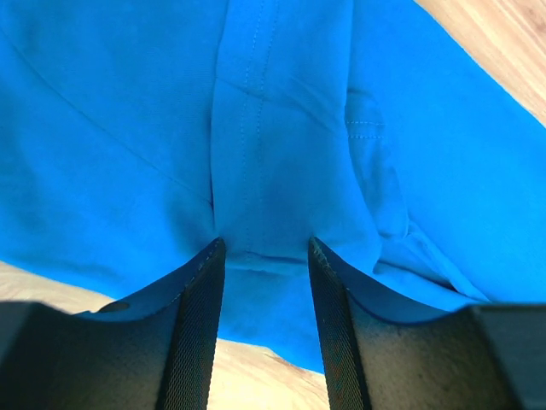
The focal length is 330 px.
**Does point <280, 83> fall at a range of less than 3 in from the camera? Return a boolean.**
false

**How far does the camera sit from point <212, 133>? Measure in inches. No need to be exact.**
Around 5 in.

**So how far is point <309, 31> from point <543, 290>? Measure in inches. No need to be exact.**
That's roughly 9 in.

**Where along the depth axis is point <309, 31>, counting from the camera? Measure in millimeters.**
Estimated at 136 mm.

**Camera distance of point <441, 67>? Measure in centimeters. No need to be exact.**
Roughly 17 cm from the viewpoint.

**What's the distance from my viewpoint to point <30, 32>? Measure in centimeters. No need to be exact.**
Roughly 12 cm.

